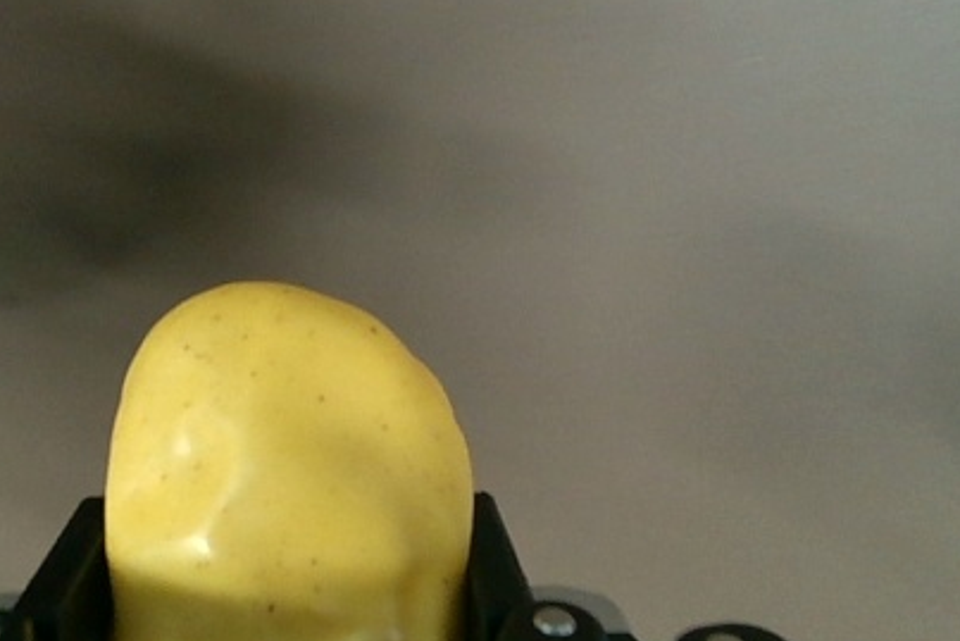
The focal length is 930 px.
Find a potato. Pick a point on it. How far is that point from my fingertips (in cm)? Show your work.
Where the fingertips would meet: pixel (288, 534), depth ≈ 16.4 cm
Potato: pixel (287, 487), depth ≈ 11.9 cm
Forward = object depth - fingertip depth = 11.9 - 16.4 = -4.5 cm
Right of the fingertips ≈ 0.3 cm
Down from the fingertips ≈ -2.3 cm
Distance = √(forward² + right² + down²) = √((-4.5)² + 0.3² + (-2.3)²) = 5.1 cm
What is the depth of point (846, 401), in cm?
31.6
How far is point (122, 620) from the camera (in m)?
0.131
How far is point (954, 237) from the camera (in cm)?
28.9
